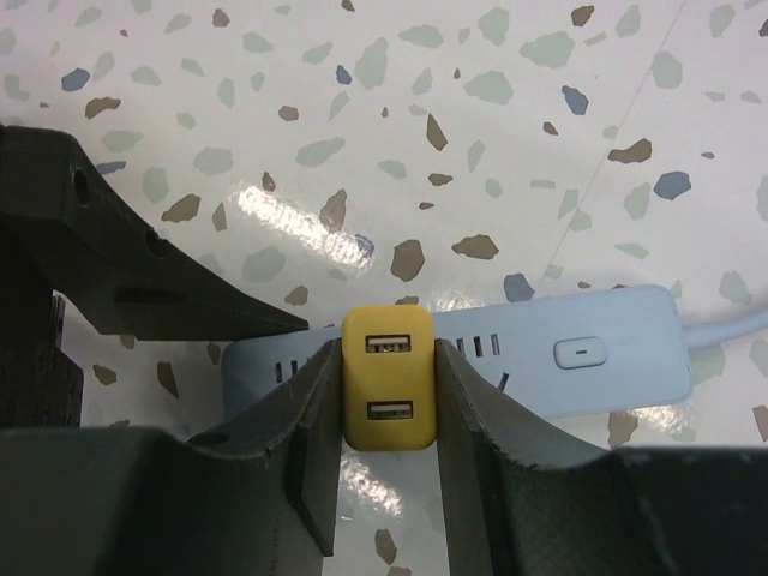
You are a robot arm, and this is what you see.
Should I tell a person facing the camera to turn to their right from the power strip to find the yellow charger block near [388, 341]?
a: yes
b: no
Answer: a
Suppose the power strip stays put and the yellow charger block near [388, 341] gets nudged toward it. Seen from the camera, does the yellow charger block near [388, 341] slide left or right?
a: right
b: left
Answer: a
